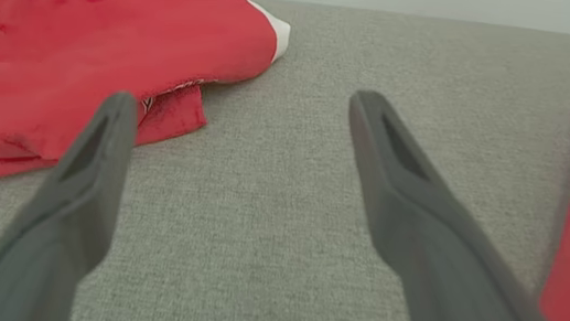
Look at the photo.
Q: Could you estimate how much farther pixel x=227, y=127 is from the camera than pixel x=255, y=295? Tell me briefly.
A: 2.7 in farther.
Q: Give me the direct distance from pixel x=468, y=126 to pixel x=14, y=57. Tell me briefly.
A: About 10.4 in, straight-line.
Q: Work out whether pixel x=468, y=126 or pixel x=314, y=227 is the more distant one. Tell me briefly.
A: Pixel x=468, y=126, I'd say.
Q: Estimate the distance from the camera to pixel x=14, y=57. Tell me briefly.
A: About 11.5 in.
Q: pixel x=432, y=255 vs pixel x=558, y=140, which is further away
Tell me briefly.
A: Pixel x=558, y=140, I'd say.
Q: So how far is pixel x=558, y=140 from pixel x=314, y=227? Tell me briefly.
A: ~6.3 in
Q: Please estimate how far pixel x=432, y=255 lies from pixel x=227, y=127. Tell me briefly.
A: About 8.5 in apart.
